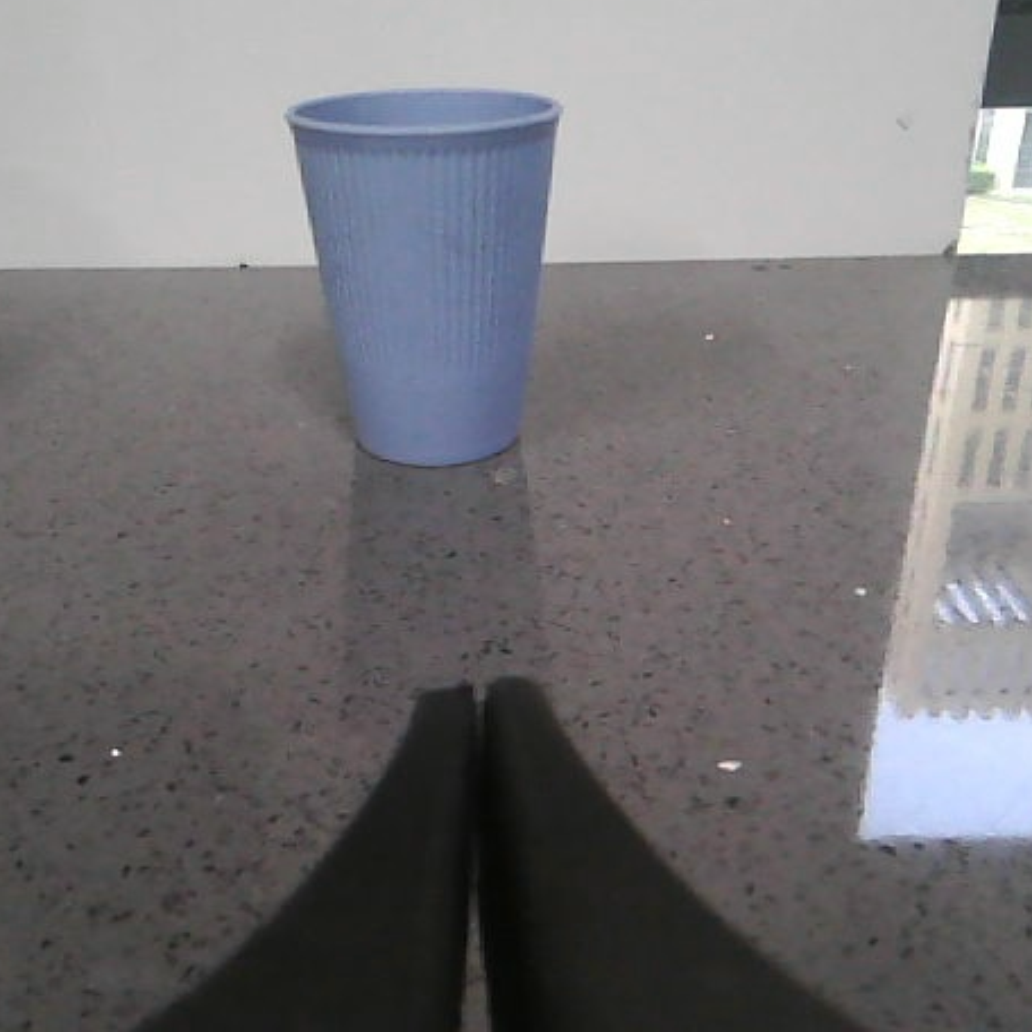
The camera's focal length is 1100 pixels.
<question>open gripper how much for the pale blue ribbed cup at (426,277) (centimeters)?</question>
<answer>6.6 centimeters</answer>
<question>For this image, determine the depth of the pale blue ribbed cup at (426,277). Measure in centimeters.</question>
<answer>31.1 centimeters</answer>
